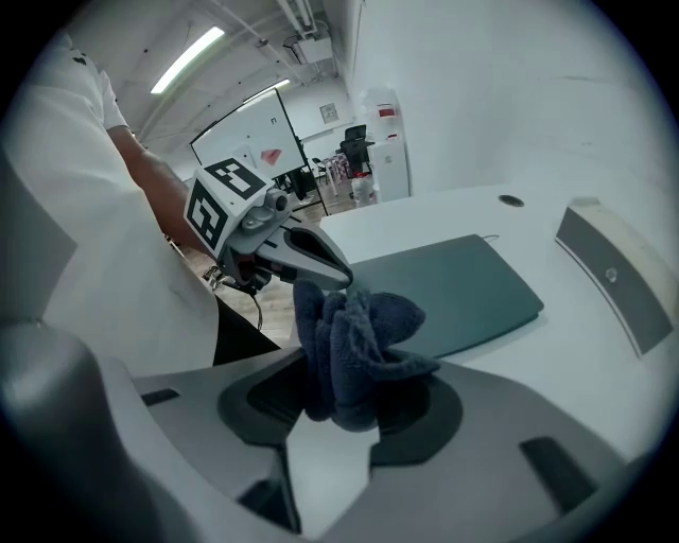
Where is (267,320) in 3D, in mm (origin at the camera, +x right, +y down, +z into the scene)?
(-616, 433, 1254)

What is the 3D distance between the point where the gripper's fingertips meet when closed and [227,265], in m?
0.13

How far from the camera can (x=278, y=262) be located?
0.489 feet

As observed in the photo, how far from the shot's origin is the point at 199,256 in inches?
113.75

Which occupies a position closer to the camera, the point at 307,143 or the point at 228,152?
the point at 228,152

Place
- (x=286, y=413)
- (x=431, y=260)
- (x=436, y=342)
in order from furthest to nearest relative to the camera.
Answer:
(x=431, y=260)
(x=436, y=342)
(x=286, y=413)

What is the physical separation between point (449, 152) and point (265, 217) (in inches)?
35.56

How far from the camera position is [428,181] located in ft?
3.00

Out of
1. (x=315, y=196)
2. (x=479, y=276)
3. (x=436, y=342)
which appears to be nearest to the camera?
(x=436, y=342)

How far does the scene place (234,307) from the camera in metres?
1.41

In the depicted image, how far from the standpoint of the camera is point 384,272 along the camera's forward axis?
0.703 ft

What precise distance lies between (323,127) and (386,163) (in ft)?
11.24

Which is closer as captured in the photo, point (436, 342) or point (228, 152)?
point (436, 342)

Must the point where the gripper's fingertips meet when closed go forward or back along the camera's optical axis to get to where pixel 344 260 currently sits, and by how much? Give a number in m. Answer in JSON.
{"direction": "forward", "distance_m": 0.084}

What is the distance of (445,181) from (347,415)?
40.54 inches

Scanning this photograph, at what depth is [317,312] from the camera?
0.321 feet

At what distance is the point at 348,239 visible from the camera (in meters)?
0.32

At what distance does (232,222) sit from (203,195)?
4.2 cm

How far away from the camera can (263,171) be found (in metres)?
1.46

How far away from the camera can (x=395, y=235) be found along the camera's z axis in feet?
0.94

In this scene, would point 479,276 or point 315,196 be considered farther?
point 315,196

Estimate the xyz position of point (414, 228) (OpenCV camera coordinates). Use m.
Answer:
(0.141, -0.079, 0.286)

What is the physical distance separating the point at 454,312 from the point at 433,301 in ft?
0.08

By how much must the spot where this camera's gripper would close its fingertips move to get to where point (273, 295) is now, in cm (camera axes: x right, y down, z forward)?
(-63.9, 19.3, 135.1)

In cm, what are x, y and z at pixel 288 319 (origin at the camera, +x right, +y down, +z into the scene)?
(-42.0, 40.0, 121.4)

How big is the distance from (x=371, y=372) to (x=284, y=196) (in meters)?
0.18

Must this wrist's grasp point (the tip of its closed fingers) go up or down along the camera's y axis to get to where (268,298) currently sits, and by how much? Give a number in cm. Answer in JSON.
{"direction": "down", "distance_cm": 22.3}
